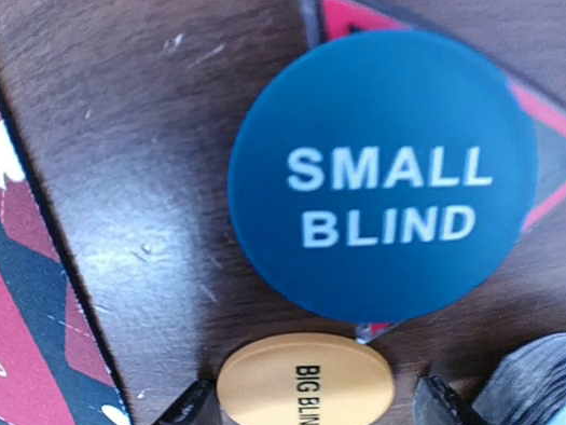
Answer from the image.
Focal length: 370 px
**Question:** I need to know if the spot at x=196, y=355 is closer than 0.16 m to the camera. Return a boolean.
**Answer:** true

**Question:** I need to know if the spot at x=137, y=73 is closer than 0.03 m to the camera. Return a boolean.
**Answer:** false

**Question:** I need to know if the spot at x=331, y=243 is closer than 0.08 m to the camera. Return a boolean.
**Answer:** true

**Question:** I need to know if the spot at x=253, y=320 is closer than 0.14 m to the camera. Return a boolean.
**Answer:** true

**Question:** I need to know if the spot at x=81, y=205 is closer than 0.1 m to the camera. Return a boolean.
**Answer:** true

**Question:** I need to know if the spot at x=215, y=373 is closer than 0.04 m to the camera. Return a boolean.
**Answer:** false

